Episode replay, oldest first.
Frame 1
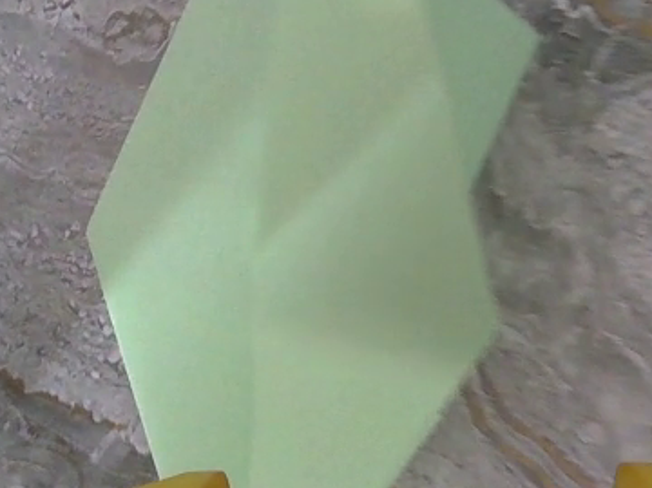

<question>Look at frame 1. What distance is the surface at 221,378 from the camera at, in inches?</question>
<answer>7.9 inches.</answer>
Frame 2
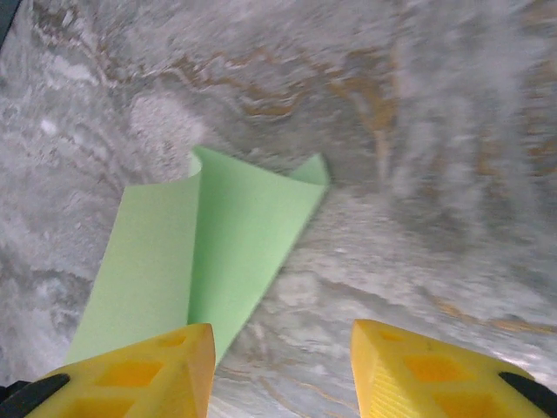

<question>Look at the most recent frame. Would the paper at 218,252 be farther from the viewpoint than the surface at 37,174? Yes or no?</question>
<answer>No.</answer>
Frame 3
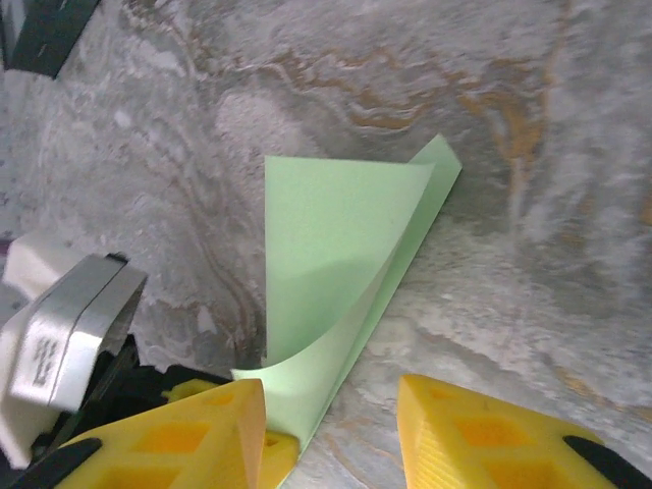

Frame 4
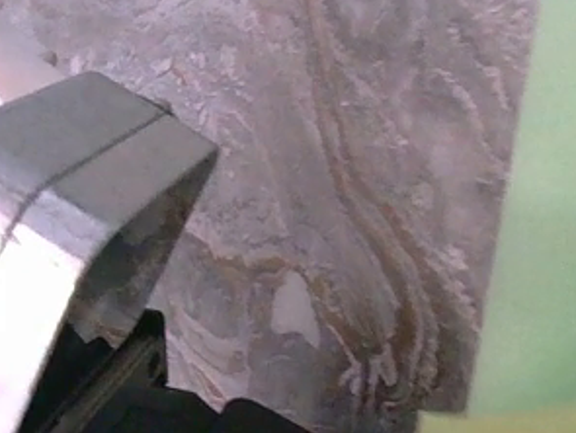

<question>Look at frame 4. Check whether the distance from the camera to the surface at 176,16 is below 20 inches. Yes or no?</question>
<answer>Yes.</answer>
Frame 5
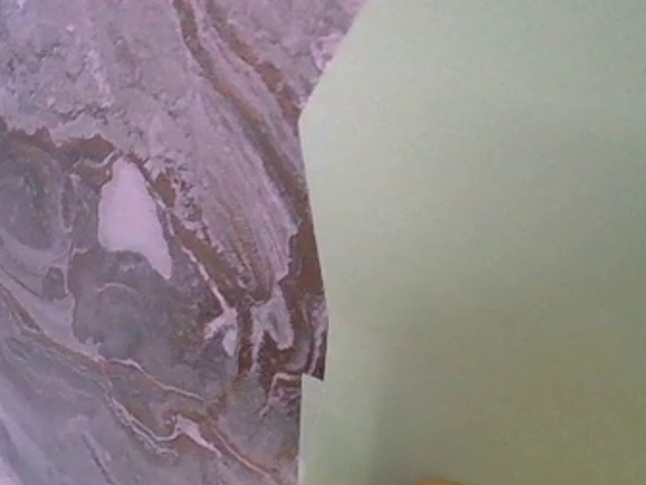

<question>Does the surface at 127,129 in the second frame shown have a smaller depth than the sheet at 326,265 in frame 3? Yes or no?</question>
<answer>No.</answer>
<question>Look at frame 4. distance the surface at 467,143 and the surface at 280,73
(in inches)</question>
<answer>2.7 inches.</answer>
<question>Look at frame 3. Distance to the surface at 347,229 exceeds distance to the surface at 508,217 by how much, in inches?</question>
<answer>1.6 inches.</answer>
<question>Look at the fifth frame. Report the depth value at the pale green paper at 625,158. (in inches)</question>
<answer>2.6 inches.</answer>
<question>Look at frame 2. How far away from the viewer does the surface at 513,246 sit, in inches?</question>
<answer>3.9 inches.</answer>
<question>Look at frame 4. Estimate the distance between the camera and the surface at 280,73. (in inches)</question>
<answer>7.9 inches.</answer>
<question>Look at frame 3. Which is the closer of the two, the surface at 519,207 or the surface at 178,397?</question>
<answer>The surface at 519,207.</answer>
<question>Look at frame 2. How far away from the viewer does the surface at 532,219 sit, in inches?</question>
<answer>3.8 inches.</answer>
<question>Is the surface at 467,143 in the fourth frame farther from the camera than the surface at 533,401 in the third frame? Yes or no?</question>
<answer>Yes.</answer>
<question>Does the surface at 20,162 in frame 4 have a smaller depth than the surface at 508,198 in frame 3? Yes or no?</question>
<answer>Yes.</answer>
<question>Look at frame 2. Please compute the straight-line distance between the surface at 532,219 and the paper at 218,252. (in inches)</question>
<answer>5.4 inches.</answer>
